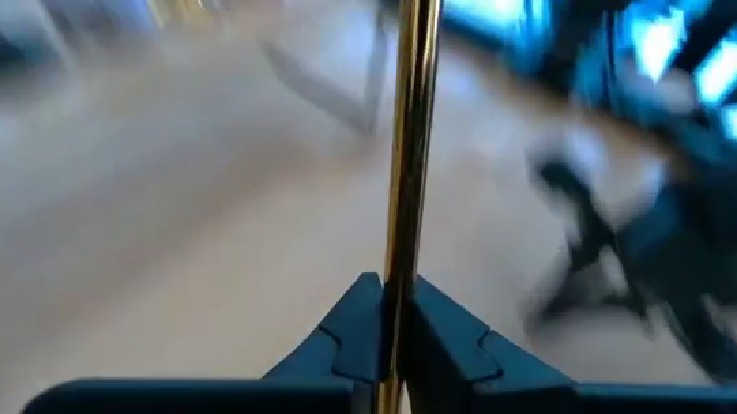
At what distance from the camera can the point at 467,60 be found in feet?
1.933

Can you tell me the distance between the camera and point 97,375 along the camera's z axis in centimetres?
27.9

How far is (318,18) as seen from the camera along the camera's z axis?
1.967 ft

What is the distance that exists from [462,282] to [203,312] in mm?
208

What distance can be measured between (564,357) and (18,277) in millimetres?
418

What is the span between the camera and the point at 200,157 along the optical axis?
41.1cm

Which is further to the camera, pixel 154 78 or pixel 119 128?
pixel 154 78

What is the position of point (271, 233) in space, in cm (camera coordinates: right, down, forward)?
(-8.3, 2.3, 37.1)

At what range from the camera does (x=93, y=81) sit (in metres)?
0.453

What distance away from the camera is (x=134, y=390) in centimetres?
3.3

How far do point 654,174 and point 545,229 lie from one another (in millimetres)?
178

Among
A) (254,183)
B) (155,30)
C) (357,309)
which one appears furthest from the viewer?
(155,30)

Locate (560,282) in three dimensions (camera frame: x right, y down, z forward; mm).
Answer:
(135, 53, 316)

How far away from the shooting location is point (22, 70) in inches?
17.58

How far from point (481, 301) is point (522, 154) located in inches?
7.75

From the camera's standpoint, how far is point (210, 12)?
0.567 m

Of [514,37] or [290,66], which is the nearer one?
[290,66]

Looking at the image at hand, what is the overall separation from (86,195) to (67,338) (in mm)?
129

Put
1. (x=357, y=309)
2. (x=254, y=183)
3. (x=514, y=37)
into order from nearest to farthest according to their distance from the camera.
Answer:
(x=357, y=309) → (x=254, y=183) → (x=514, y=37)

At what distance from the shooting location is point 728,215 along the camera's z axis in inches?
10.38

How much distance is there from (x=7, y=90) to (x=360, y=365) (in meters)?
0.533

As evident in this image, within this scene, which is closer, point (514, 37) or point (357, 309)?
point (357, 309)

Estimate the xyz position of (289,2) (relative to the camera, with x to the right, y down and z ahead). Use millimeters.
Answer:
(-111, -286, 614)
